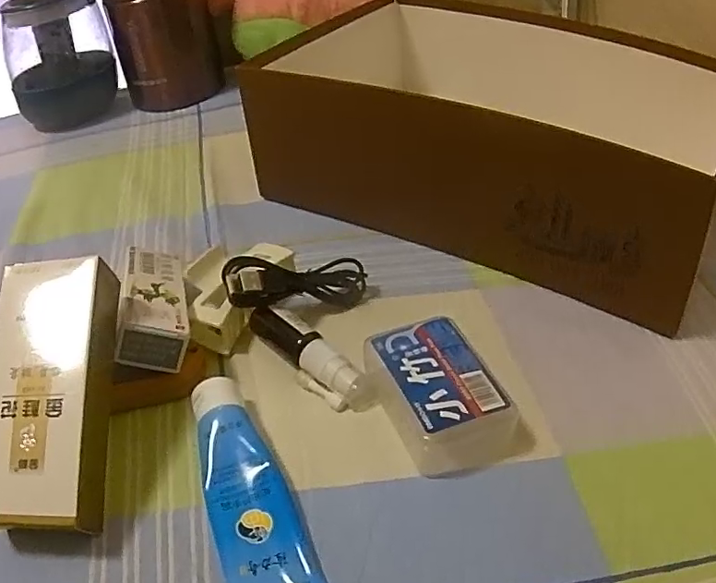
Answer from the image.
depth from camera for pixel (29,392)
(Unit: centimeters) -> 31.4
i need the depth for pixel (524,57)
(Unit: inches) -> 24.1
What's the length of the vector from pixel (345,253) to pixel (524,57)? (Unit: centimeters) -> 28.2
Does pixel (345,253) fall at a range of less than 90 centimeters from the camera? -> Yes
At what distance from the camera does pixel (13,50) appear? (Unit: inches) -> 27.1
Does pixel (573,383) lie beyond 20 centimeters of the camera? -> Yes
